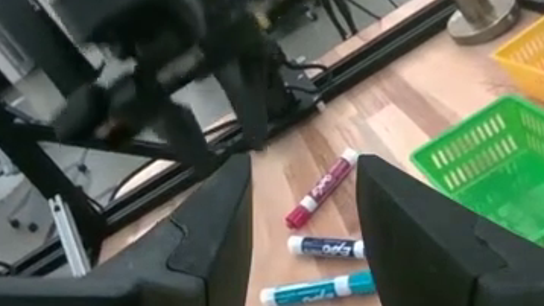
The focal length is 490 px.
Would the green basket at pixel (x=534, y=174) be right of centre in a horizontally flipped copy of this image?
Answer:
No
To centre the green basket at pixel (x=534, y=174) by trimming the frame, which side should I trim, right or left?
Answer:
Left
